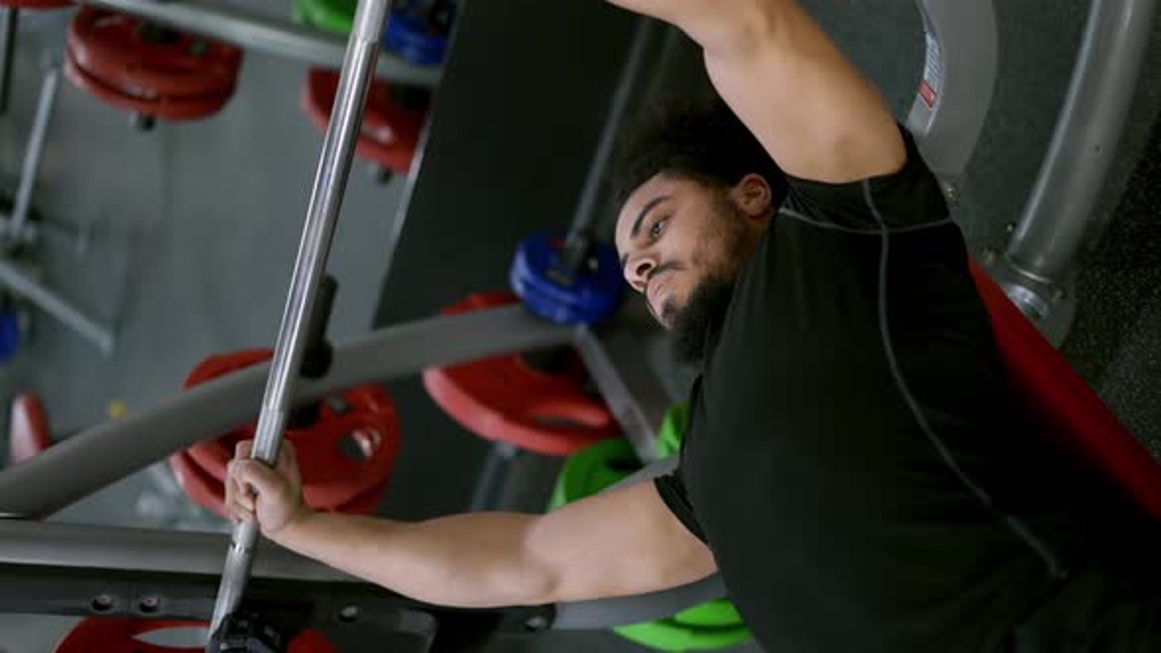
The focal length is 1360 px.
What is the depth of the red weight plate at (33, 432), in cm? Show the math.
Edges: (26, 391), (26, 459)
True size ≈ 11.0 cm
Size in pixels = 459 − 391 = 68 px
Distance = focal length × true size ÷ size in pixels = 1360 × 11.0 ÷ 68 = 220.0 cm
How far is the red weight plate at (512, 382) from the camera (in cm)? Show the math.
Edges: (449, 306), (607, 438)
True size ≈ 34.2 cm
Size in pixels = √((607 − 449)² + (438 − 306)²) = 206 px
Distance = focal length × true size ÷ size in pixels = 1360 × 34.2 ÷ 206 = 225.8 cm
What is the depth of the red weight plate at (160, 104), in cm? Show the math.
Edges: (64, 70), (232, 94)
True size ≈ 31.6 cm
Size in pixels = √((232 − 64)² + (94 − 70)²) = 170 px
Distance = focal length × true size ÷ size in pixels = 1360 × 31.6 ÷ 170 = 252.8 cm
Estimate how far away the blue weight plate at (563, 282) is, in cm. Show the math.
Edges: (508, 280), (624, 281)
True size ≈ 19.6 cm
Size in pixels = √((624 − 508)² + (281 − 280)²) = 116 px
Distance = focal length × true size ÷ size in pixels = 1360 × 19.6 ÷ 116 = 229.8 cm
